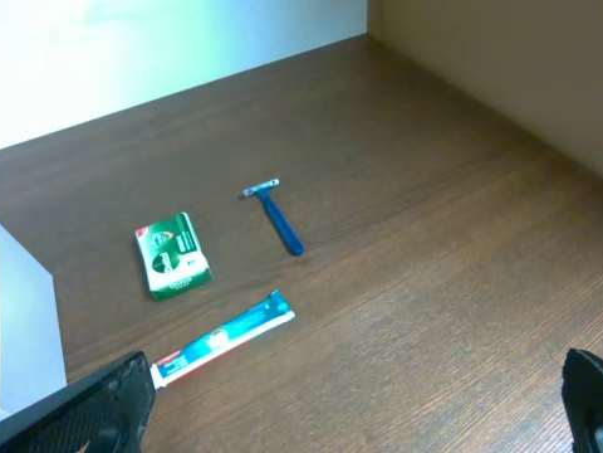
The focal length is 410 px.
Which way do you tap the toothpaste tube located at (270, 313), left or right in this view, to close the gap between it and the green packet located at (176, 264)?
left
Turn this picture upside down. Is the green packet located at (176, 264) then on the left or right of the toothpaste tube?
right
